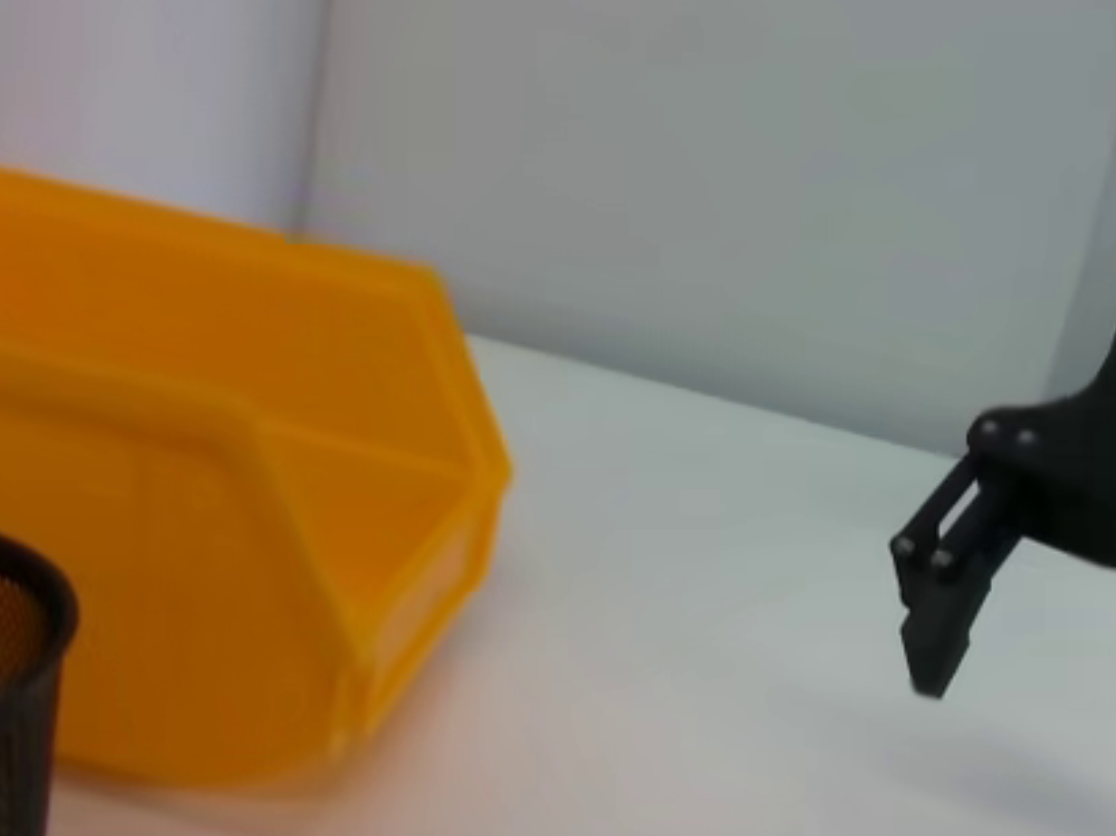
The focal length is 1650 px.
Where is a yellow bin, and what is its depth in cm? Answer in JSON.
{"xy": [229, 422], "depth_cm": 39.0}
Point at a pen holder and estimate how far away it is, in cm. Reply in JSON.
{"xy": [6, 606], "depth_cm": 33.9}
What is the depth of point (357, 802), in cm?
45.3
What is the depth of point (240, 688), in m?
0.418
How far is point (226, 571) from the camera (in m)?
0.406
